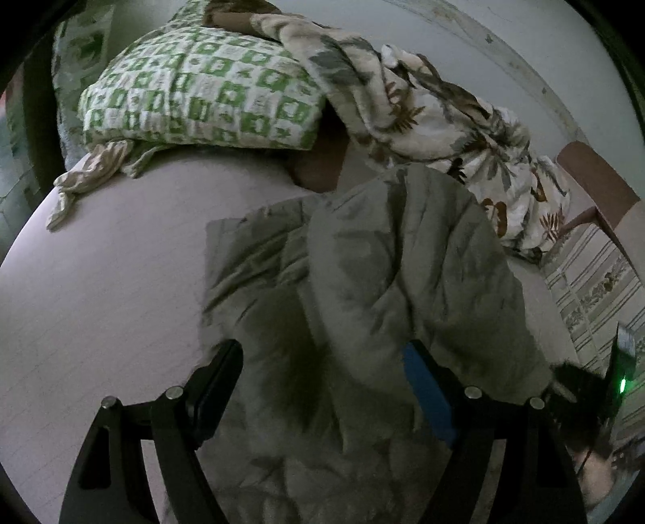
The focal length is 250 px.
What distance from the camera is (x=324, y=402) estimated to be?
0.173 meters

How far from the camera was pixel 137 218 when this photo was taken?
28.5 cm

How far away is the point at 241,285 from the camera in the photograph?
215 mm

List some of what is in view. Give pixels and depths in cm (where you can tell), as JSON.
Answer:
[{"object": "grey-green padded jacket", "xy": [386, 282], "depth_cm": 19.7}, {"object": "bed", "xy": [101, 282]}, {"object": "green pillow", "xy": [202, 93], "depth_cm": 26.1}]

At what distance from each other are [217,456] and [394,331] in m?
0.166

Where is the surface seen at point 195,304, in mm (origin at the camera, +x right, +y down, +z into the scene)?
(-140, 31, 249)

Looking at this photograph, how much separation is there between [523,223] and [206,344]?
0.695 metres

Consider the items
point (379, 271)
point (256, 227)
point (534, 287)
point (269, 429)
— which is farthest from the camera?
point (534, 287)

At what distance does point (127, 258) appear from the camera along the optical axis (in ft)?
0.811

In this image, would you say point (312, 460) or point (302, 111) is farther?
point (302, 111)

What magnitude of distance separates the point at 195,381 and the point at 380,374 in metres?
0.134

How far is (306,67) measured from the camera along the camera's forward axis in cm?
28.0

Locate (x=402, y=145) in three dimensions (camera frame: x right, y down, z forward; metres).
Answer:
(0.150, -0.241, 0.394)

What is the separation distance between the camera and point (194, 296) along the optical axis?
0.255 m

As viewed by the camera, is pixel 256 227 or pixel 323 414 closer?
pixel 323 414

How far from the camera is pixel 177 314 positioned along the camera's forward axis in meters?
0.234

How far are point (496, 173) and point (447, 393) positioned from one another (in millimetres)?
614

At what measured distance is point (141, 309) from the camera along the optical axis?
22.0cm
